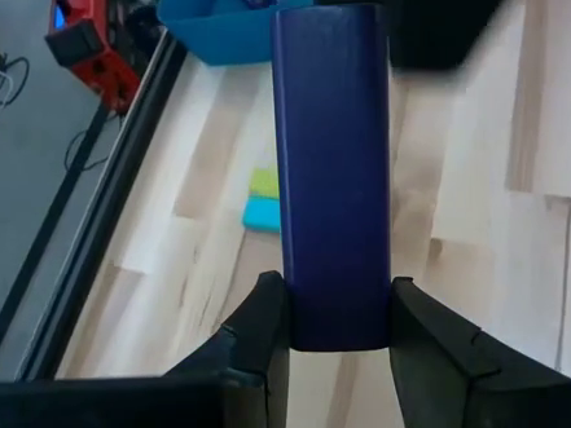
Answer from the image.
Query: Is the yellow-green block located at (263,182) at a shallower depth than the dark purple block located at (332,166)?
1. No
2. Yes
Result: 1. No
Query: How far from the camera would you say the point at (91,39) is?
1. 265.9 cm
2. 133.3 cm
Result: 2. 133.3 cm
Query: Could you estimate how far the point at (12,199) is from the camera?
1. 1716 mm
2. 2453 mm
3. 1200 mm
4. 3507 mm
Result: 1. 1716 mm
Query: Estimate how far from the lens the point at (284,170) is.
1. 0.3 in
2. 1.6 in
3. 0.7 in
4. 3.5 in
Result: 4. 3.5 in
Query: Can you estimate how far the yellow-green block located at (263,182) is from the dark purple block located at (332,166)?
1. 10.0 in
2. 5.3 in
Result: 1. 10.0 in
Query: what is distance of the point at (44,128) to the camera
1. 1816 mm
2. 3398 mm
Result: 1. 1816 mm
